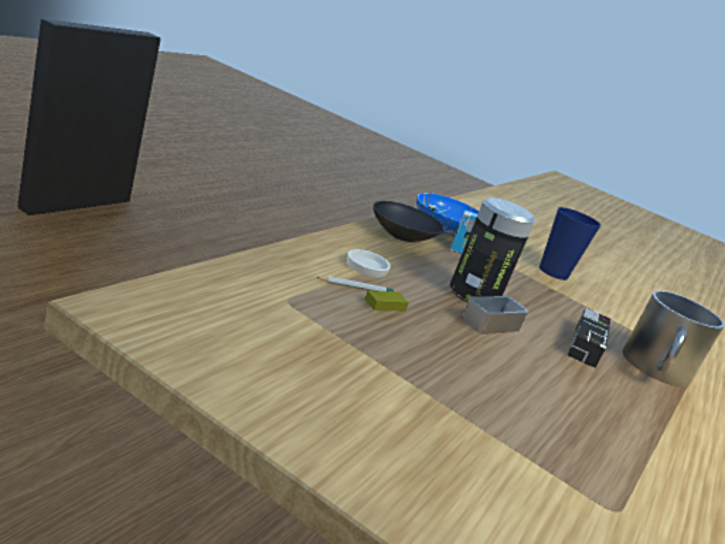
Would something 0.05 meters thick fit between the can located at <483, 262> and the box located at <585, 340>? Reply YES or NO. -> YES
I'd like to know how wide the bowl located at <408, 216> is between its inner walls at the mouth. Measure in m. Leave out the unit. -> 0.10
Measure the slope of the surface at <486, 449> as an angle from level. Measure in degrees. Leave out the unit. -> 0
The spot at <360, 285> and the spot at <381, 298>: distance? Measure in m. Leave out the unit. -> 0.04
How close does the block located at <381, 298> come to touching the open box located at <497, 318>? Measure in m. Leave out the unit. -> 0.07
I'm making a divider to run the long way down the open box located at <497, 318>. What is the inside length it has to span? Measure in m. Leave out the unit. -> 0.07
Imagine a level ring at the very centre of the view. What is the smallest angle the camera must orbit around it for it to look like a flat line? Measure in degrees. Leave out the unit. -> 22
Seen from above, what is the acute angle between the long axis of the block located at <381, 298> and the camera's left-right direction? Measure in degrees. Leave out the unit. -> 28
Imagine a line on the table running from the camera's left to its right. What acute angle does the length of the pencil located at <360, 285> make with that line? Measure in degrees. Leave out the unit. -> 12
